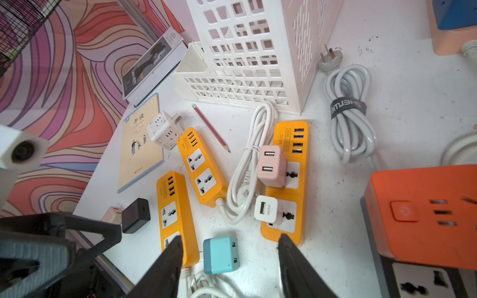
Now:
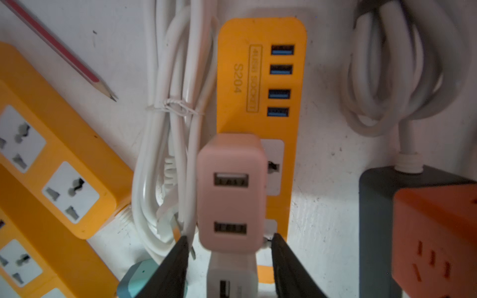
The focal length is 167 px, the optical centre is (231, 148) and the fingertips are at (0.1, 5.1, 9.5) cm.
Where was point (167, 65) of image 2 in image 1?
[255, 134]
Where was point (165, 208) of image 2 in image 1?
[243, 185]
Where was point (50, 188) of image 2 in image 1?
[198, 178]
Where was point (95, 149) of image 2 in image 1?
[217, 168]
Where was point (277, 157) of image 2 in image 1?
[296, 170]
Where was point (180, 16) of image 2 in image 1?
[263, 121]
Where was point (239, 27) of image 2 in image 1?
[282, 123]
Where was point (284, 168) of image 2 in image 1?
[300, 175]
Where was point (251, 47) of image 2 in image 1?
[286, 129]
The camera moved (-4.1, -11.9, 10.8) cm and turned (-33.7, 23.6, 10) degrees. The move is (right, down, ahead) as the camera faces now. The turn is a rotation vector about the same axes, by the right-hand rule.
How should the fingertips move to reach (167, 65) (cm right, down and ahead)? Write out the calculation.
Same point in image 1: (255, 134)
Lens distortion: small
Without the rotation = (255, 134) rotated by (33.7, -23.6, -10) degrees = (165, 13)
Shift in y = 13 - 65 = -52 px
Pixels from centre = 13 - 148 = -135 px
Depth = (focal length * move down - pixels from centre * move ahead) / shift = (167 * (-11.9) - (-135) * 10.8) / (-52) = (-1987.3 - (-1458)) / (-52) = -529.3 / (-52) = 10.2 cm
Right of the camera: about -3.9 cm
Down from the camera: about -4.7 cm
From the fingertips = (right, down, depth) - fingertips = (-3.9, -4.7, 10.2) - (0.1, 5.1, 9.5) = (-4.0, -9.8, 0.7) cm
If I closed now, would that point be between the fingertips? no
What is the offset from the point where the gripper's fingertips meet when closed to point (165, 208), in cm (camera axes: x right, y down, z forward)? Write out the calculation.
Same point in image 1: (243, 185)
Lens distortion: small
Without the rotation = (243, 185) rotated by (33.7, -23.6, -10) degrees = (166, 85)
Shift in y = 85 - 208 = -123 px
Pixels from centre = 85 - 148 = -63 px
Depth = (focal length * move down - pixels from centre * move ahead) / shift = (167 * (-11.9) - (-63) * 10.8) / (-123) = (-1987.3 - (-680.4)) / (-123) = -1306.9 / (-123) = 10.6 cm
Right of the camera: about -4.2 cm
Down from the camera: about 3.5 cm
From the fingertips = (right, down, depth) - fingertips = (-4.2, 3.5, 10.6) - (0.1, 5.1, 9.5) = (-4.3, -1.6, 1.1) cm
If I closed now, would that point be between the fingertips? no
